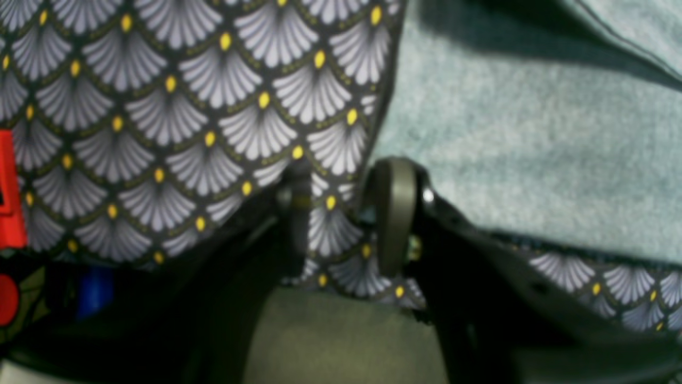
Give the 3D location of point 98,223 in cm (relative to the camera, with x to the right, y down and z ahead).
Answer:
(-11.3, 1.3, 13.1)

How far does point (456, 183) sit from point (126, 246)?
0.152 metres

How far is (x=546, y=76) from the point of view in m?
0.124

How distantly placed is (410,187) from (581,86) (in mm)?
102

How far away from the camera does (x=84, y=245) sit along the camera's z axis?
0.434 ft

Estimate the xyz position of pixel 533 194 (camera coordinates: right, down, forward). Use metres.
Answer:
(0.086, 0.000, 0.134)

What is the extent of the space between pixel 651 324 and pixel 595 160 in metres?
0.099

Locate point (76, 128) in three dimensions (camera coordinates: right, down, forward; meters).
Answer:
(-0.117, -0.029, 0.123)

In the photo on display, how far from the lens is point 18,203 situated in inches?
5.08

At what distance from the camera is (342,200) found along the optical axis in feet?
0.432

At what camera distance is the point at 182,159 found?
12.7 centimetres

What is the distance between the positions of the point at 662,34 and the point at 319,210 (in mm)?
166

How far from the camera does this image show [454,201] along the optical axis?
124mm

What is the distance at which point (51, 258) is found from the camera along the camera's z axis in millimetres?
134

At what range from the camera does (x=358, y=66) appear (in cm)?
12.0

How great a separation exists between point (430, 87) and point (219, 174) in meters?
0.099

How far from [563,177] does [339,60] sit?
0.376ft

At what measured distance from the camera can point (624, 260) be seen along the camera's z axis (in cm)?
14.2

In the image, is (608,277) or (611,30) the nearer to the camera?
(611,30)
